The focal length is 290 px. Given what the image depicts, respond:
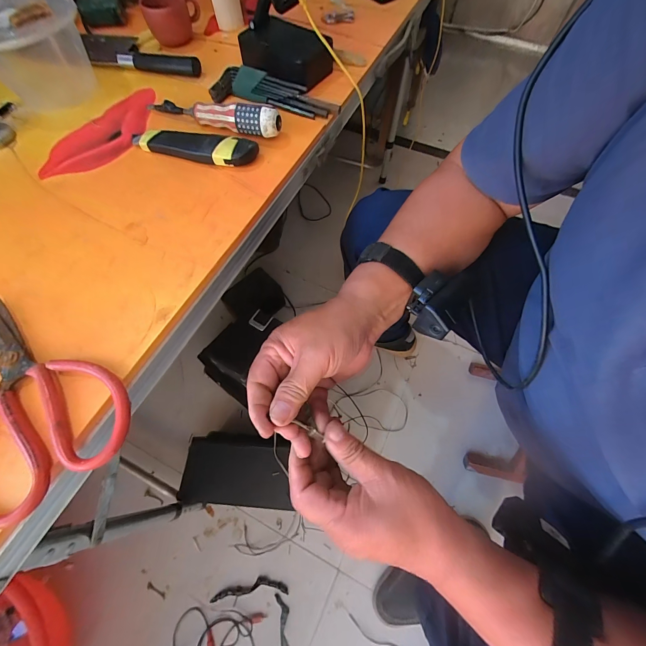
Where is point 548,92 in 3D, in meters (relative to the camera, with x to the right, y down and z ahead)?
(0.157, -0.160, 0.204)

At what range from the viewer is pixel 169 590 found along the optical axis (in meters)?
0.595

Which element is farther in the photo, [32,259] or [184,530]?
[184,530]

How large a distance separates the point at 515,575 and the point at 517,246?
1.021ft

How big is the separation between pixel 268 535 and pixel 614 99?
80.3 cm

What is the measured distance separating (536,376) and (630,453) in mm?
88

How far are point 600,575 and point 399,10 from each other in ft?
2.670

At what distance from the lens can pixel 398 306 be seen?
0.914 feet

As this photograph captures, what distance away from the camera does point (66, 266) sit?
289mm

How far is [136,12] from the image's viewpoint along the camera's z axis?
1.685ft

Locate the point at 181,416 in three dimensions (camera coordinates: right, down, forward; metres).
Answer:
(-0.364, 0.240, 0.755)

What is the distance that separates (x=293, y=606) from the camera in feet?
1.912

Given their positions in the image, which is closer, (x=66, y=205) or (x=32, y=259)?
(x=32, y=259)

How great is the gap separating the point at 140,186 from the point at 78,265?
4.43 inches

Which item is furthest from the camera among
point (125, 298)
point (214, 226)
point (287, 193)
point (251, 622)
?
point (251, 622)

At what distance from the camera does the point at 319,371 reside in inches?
9.21

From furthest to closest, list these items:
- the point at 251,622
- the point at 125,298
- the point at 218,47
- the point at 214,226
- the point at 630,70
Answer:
the point at 251,622 → the point at 218,47 → the point at 214,226 → the point at 125,298 → the point at 630,70

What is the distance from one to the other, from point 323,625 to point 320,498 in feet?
1.895

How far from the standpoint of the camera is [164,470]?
26.60 inches

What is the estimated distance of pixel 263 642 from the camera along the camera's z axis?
563mm

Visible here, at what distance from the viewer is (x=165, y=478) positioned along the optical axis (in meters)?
0.664

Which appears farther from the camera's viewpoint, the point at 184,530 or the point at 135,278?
the point at 184,530

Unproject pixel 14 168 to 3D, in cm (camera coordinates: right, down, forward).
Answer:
(-36.4, -18.2, 34.6)
